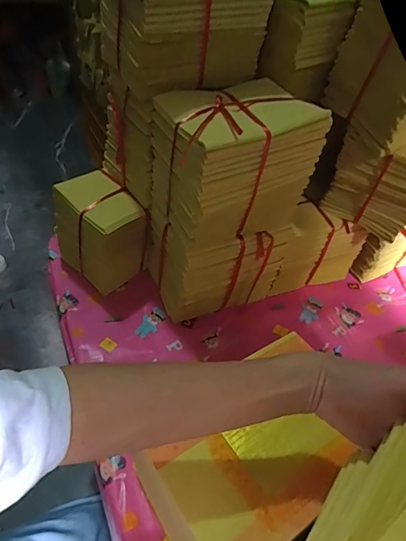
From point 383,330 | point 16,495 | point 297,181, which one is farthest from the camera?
point 383,330

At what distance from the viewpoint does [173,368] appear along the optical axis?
31.6cm

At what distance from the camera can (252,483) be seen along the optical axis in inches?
14.73

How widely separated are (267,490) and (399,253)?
488mm

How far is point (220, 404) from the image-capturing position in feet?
1.03

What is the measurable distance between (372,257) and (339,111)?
0.838ft

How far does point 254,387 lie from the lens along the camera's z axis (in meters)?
0.32

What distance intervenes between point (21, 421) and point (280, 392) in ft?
0.63

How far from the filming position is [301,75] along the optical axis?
481 millimetres

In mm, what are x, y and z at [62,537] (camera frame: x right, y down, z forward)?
(-195, 372, 549)

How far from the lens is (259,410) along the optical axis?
1.062 ft

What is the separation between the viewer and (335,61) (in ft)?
1.59

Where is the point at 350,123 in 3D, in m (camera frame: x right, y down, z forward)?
(0.183, -0.184, 0.500)

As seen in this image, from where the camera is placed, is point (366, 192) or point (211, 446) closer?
point (211, 446)

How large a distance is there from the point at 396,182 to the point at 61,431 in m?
0.48

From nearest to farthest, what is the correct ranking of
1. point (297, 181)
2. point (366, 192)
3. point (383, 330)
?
point (297, 181) → point (366, 192) → point (383, 330)

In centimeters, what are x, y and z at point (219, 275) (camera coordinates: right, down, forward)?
(2.2, 0.6, 53.8)

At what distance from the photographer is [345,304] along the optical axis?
666 millimetres

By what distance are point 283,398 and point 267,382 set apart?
19mm

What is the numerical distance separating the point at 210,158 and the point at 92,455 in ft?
0.91

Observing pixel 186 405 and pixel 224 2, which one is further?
pixel 224 2

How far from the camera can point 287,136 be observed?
1.377ft
